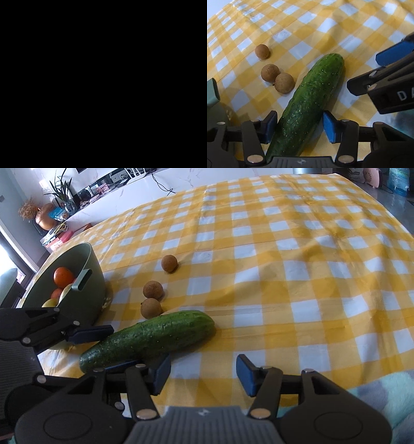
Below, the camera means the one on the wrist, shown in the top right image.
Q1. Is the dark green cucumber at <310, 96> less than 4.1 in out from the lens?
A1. no

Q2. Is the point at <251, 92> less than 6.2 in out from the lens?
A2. no

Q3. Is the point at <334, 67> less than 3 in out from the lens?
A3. no

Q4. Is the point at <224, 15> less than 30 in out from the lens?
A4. yes

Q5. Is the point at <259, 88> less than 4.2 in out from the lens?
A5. no

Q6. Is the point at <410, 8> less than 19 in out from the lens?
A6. yes

